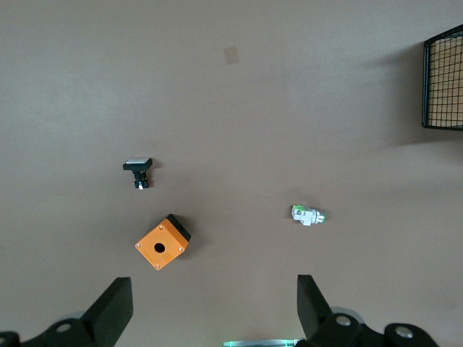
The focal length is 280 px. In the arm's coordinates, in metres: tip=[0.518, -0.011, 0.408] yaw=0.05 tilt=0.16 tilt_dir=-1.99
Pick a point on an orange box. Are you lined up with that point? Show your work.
Orange box: at (162, 243)
Going straight down, the gripper lands at: (243, 159)
Gap right in the picture ≈ -0.158 m
Gap up in the picture ≈ -0.153 m
Picture right, in the arm's axes = (cos(yaw), sin(yaw)) = (cos(0.05), sin(0.05)) = (0.999, 0.050)
Picture up, in the arm's axes = (-sin(yaw), cos(yaw)) = (-0.050, 0.999)
Move = gap right * picture right + gap up * picture up = -0.158 * (0.999, 0.050) + (-0.153) * (-0.050, 0.999) = (-0.150, -0.161) m
Goal = tip + move = (0.518, -0.011) + (-0.150, -0.161) = (0.368, -0.172) m
Length of the move = sqrt((-0.150)^2 + (-0.161)^2) = 0.220 m
Lined up (within 0.02 m)? 0.220 >= 0.02, so no
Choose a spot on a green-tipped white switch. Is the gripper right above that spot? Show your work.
Green-tipped white switch: at (307, 215)
Going straight down, the gripper lands at: (243, 159)
Gap right in the picture ≈ 0.127 m
Gap up in the picture ≈ -0.104 m
Picture right, in the arm's axes = (cos(yaw), sin(yaw)) = (cos(0.05), sin(0.05)) = (0.999, 0.050)
Picture up, in the arm's axes = (-sin(yaw), cos(yaw)) = (-0.050, 0.999)
Move = gap right * picture right + gap up * picture up = 0.127 * (0.999, 0.050) + (-0.104) * (-0.050, 0.999) = (0.132, -0.098) m
Goal = tip + move = (0.518, -0.011) + (0.132, -0.098) = (0.650, -0.109) m
Length of the move = sqrt(0.132^2 + (-0.098)^2) = 0.164 m
Lined up (within 0.02 m)? 0.164 >= 0.02, so no
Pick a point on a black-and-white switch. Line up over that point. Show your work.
Black-and-white switch: at (137, 171)
Going straight down, the gripper lands at: (243, 159)
Gap right in the picture ≈ -0.211 m
Gap up in the picture ≈ -0.017 m
Picture right, in the arm's axes = (cos(yaw), sin(yaw)) = (cos(0.05), sin(0.05)) = (0.999, 0.050)
Picture up, in the arm's axes = (-sin(yaw), cos(yaw)) = (-0.050, 0.999)
Move = gap right * picture right + gap up * picture up = -0.211 * (0.999, 0.050) + (-0.017) * (-0.050, 0.999) = (-0.210, -0.028) m
Goal = tip + move = (0.518, -0.011) + (-0.210, -0.028) = (0.308, -0.039) m
Length of the move = sqrt((-0.210)^2 + (-0.028)^2) = 0.212 m
Lined up to begin with (within 0.02 m)? 0.212 >= 0.02, so no
